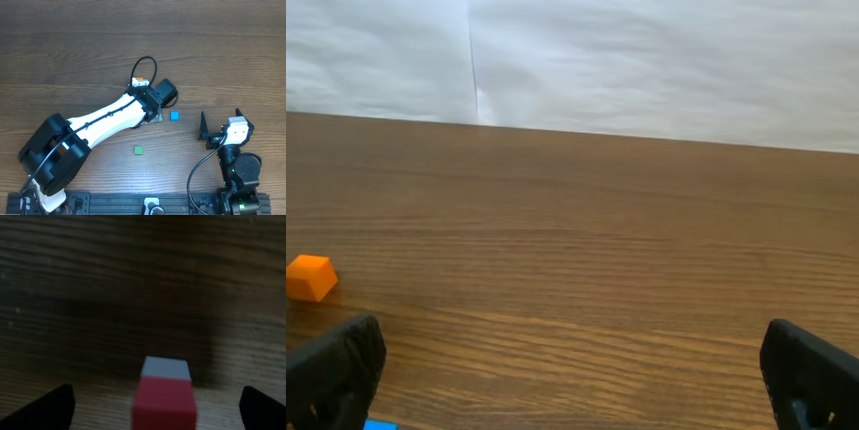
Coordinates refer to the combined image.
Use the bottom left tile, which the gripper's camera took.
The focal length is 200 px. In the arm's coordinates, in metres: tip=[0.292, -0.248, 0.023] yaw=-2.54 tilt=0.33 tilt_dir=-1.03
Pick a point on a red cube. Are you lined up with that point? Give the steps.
Red cube: at (164, 408)
Where the gripper would land: (155, 398)
Offset right in the picture ~ 0.004 m
Offset up in the picture ~ 0.009 m (measured in the arm's xy plane; from this camera angle, the point appears below the landing spot)
Picture right, in the arm's axes = (cos(yaw), sin(yaw)) = (cos(-2.54), sin(-2.54)) = (-0.824, -0.566)
Picture up, in the arm's axes = (-sin(yaw), cos(yaw)) = (0.566, -0.824)
Move = offset right * picture right + offset up * picture up = 0.004 * (-0.824, -0.566) + 0.009 * (0.566, -0.824) = (0.002, -0.010) m
Goal = tip + move = (0.292, -0.248) + (0.002, -0.010) = (0.294, -0.258) m
Length of the move = sqrt(0.002**2 + (-0.010)**2) = 0.010 m
Lined up (within 0.02 m)? 0.010 < 0.02, so yes
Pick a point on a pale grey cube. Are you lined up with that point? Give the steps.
Pale grey cube: at (166, 368)
Where the gripper would land: (155, 398)
Offset right in the picture ~ 0.005 m
Offset up in the picture ~ 0.010 m
Picture right, in the arm's axes = (cos(yaw), sin(yaw)) = (cos(-2.54), sin(-2.54)) = (-0.824, -0.566)
Picture up, in the arm's axes = (-sin(yaw), cos(yaw)) = (0.566, -0.824)
Move = offset right * picture right + offset up * picture up = 0.005 * (-0.824, -0.566) + 0.010 * (0.566, -0.824) = (0.002, -0.011) m
Goal = tip + move = (0.292, -0.248) + (0.002, -0.011) = (0.294, -0.259) m
Length of the move = sqrt(0.002**2 + (-0.011)**2) = 0.011 m
Lined up (within 0.02 m)? 0.011 < 0.02, so yes
